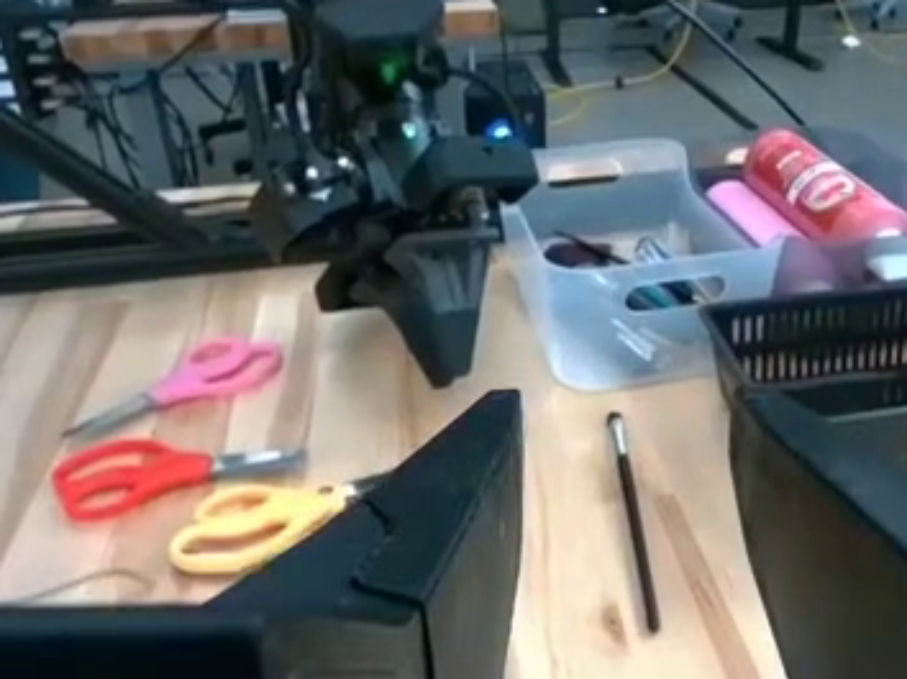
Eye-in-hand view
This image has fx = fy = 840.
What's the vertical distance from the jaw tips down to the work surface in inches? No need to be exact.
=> 8
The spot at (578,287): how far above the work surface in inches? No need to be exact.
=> 3
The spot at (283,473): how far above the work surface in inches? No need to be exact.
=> 0
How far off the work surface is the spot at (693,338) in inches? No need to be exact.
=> 1
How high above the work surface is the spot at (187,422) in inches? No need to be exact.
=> 0
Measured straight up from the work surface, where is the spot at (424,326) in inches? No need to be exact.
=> 2
